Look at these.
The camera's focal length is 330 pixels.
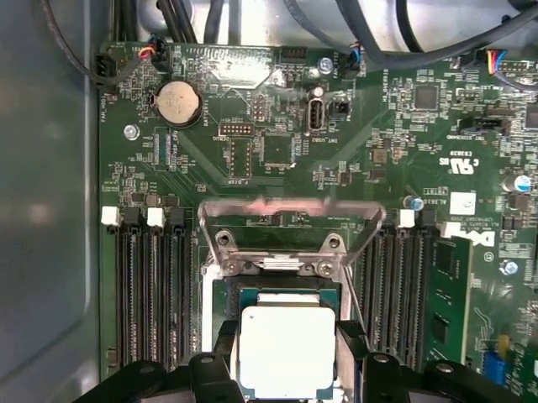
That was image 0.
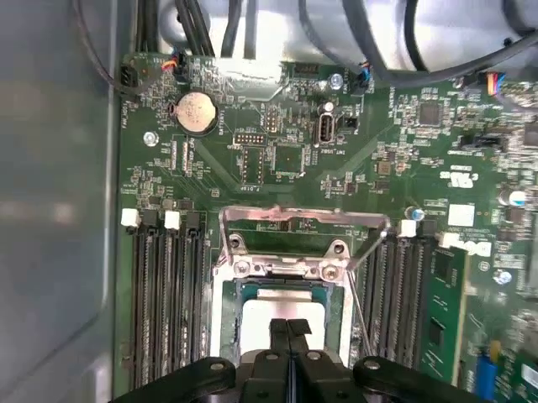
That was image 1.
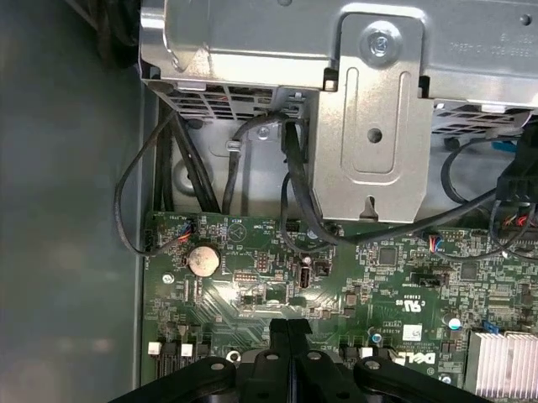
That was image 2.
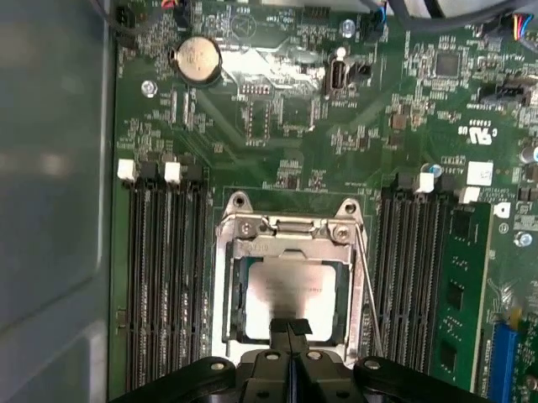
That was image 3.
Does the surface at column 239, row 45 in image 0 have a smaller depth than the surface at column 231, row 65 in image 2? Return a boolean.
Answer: false
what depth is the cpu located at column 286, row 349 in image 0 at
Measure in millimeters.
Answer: 150 mm
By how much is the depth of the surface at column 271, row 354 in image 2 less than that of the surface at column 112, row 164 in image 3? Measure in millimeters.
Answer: 47 mm
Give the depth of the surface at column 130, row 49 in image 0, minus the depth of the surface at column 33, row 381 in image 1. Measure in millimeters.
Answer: 43 mm
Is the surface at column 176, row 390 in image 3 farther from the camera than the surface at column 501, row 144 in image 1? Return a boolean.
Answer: false
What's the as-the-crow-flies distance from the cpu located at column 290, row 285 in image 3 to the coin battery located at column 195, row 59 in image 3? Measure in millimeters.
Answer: 118 mm
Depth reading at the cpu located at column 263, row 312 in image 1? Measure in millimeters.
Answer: 173 mm
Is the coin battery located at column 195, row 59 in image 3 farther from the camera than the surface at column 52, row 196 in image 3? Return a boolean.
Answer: true
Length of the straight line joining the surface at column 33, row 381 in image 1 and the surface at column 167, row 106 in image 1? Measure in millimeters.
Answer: 131 mm
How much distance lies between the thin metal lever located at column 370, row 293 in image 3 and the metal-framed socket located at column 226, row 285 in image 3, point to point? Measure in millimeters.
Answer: 74 mm
